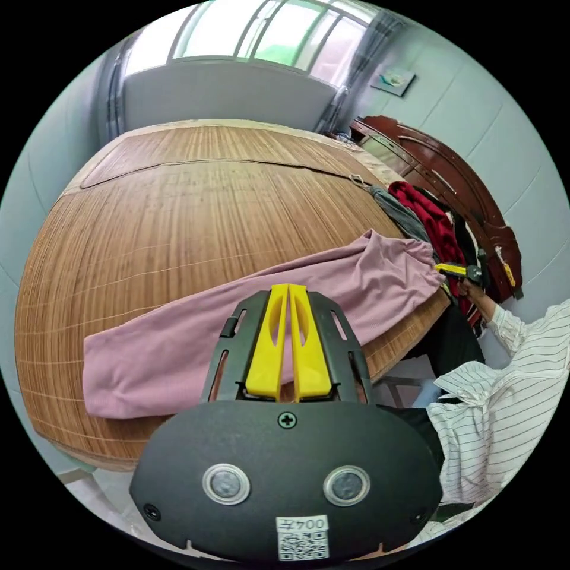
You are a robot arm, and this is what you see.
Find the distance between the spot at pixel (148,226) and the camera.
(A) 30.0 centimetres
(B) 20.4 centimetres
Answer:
A
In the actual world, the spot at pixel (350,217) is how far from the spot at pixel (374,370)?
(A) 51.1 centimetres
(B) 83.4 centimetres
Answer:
A
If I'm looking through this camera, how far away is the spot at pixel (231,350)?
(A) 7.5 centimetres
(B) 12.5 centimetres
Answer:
A
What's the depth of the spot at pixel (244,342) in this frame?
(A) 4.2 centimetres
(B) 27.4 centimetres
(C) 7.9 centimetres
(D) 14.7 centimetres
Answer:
C
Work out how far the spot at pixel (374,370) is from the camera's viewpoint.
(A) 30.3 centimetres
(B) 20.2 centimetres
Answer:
A
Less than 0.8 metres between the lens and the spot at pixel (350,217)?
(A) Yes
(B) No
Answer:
A
